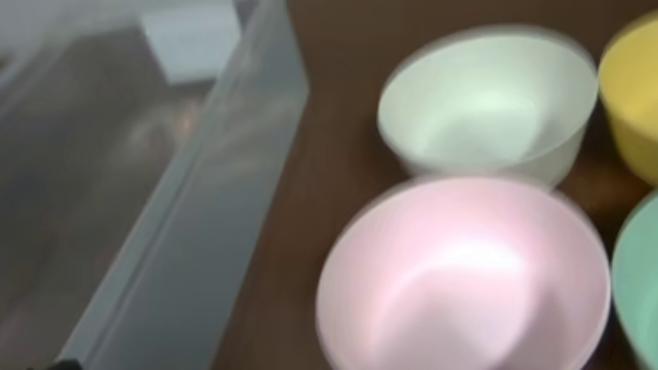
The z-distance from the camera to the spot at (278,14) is 38.0 cm.
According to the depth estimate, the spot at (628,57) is 31.7 cm from the camera.
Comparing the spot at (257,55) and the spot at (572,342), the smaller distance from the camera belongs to the spot at (572,342).
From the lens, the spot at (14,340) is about 35.3 cm away.
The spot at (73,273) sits 38.1 cm from the camera.
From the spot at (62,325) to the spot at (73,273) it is 4.0 cm.
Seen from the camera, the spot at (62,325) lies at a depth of 35.1 cm.
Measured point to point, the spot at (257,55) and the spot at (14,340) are 22.4 cm apart.
